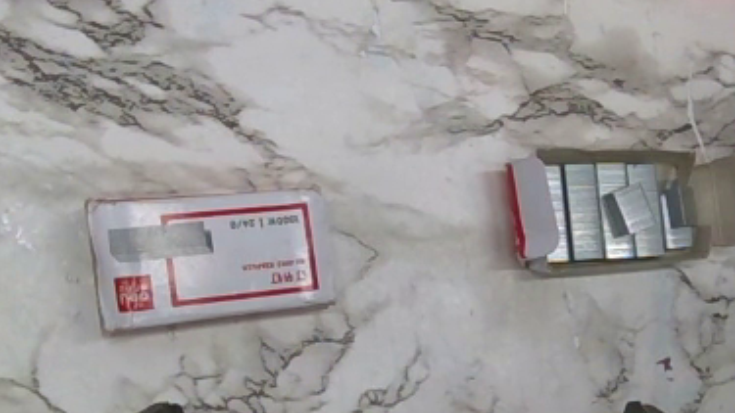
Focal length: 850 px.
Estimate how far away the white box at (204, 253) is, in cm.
24.1
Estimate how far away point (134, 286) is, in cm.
24.0
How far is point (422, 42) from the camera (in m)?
0.29
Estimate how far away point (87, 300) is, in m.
0.25
